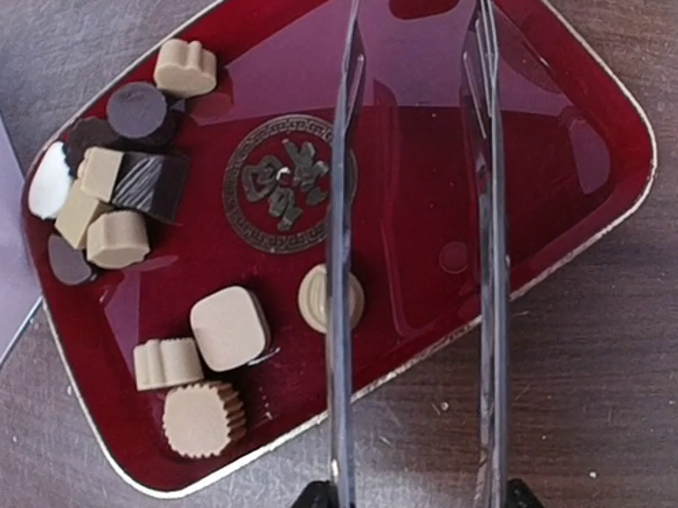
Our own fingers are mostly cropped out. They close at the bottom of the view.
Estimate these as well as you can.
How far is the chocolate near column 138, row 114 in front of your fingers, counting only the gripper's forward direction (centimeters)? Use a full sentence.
Ignoring sideways offset, the chocolate near column 138, row 114 is ahead of the fingertips along the approach axis by 11.0 cm.

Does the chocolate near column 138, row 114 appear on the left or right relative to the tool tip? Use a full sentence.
With respect to the fingers, the chocolate near column 138, row 114 is located on the left.

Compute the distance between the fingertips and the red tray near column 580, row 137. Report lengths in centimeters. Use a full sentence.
The gap between the jaw tips and the red tray near column 580, row 137 is about 13.6 cm.

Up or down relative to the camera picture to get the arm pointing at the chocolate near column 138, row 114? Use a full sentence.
In the gripper's camera frame, the direction toward the chocolate near column 138, row 114 is up.

